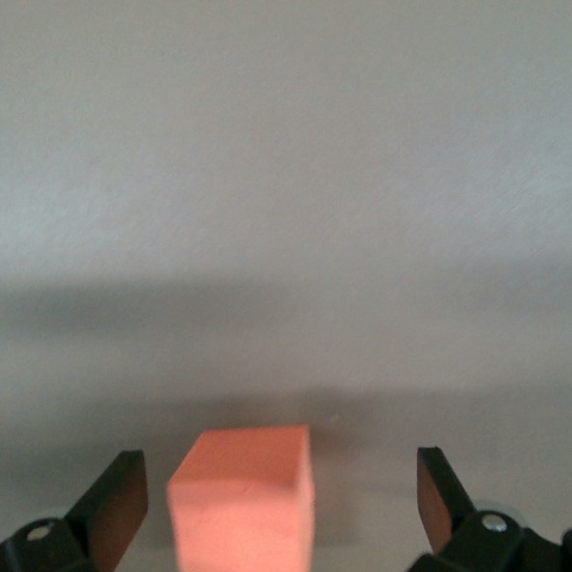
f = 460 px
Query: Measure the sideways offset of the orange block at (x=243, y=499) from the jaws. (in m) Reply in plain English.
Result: With respect to the gripper tips, the lateral displacement of the orange block at (x=243, y=499) is 0.019 meters left.
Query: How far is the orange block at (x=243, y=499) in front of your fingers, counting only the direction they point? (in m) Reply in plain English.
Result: The forward offset of the orange block at (x=243, y=499) from the gripper's fingertips along the gripper's pointing direction is 0.032 meters.
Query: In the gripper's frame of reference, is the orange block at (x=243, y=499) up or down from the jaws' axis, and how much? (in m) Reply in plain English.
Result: Viewed through the wrist-mounted camera, the orange block at (x=243, y=499) is displaced vertically from the gripper's boresight by 0.036 meters down.
